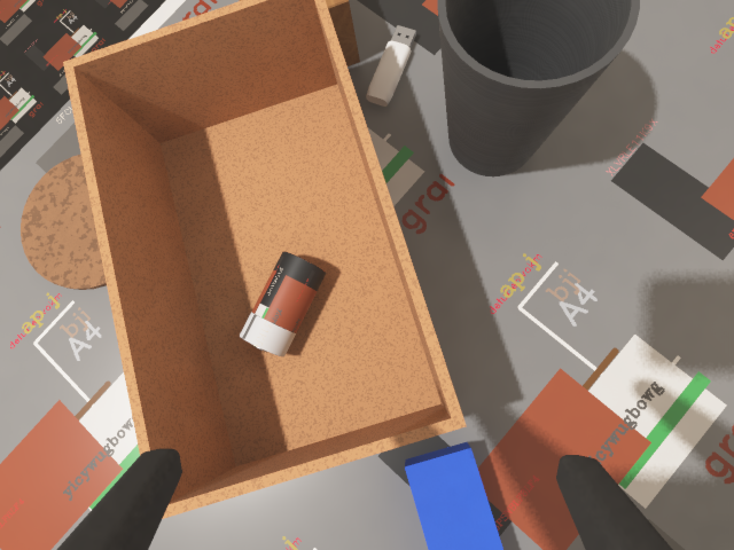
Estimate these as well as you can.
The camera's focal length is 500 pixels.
Query: Given the block at (452, 500) and the coaster at (63, 229), return the one closer to the camera.
Result: block
Query: Work out how far the battery at (282, 304) is from the camera's viewpoint. (in centimeters)
Result: 25.3
Query: Give an estimate of the distance between the spot at pixel (9, 127) and the battery at (282, 304). (in centimeters)
Result: 155.6
Query: The bin at (208, 228) and the cup at (525, 50): which is further from the camera?
Result: bin
Query: Is distance camera to the plug at (391, 67) smaller than 20cm? Answer yes or no.
Result: No.
Query: Does the spot at pixel (588, 372) lie beyond 50cm of the camera? Answer yes or no.
Result: No.
